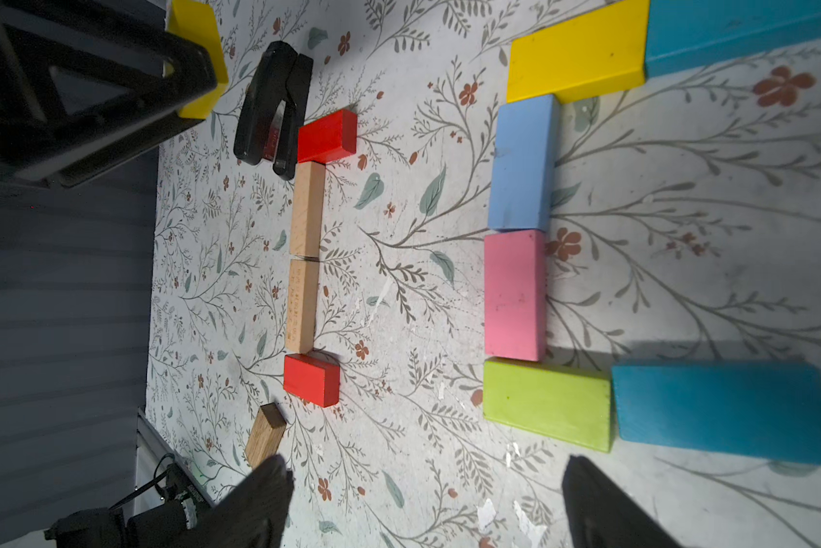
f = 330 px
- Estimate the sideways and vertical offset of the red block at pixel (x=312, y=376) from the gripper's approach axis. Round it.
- Left: 10 centimetres, down: 9 centimetres.
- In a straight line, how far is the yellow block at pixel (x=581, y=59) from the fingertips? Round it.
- 17 centimetres.
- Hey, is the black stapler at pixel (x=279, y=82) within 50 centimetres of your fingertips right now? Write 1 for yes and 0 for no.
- 1
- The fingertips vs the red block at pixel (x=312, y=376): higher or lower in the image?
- Lower.
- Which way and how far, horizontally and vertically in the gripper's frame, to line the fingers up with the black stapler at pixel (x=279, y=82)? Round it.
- Left: 13 centimetres, up: 11 centimetres.
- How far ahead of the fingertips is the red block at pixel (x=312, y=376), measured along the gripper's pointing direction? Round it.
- 15 centimetres.
